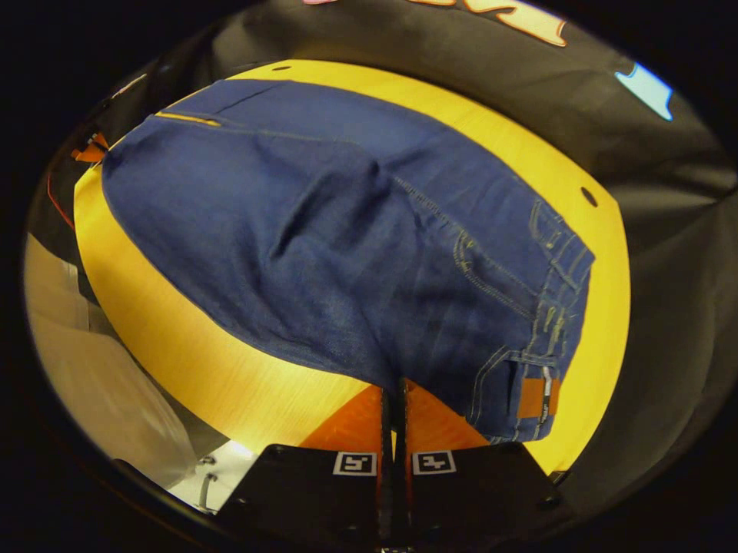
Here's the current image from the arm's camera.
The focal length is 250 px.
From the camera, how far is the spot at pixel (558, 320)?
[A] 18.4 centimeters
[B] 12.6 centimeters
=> [A] 18.4 centimeters
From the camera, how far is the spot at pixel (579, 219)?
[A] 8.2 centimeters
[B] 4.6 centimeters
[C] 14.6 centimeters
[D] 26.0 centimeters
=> [D] 26.0 centimeters
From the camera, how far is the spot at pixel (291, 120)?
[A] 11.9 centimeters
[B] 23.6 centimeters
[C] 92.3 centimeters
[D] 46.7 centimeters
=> [B] 23.6 centimeters
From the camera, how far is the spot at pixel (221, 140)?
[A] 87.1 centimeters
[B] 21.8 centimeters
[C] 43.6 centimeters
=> [B] 21.8 centimeters
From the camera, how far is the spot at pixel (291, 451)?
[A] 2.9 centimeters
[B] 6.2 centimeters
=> [B] 6.2 centimeters
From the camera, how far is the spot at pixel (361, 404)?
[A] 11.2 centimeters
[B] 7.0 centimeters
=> [A] 11.2 centimeters
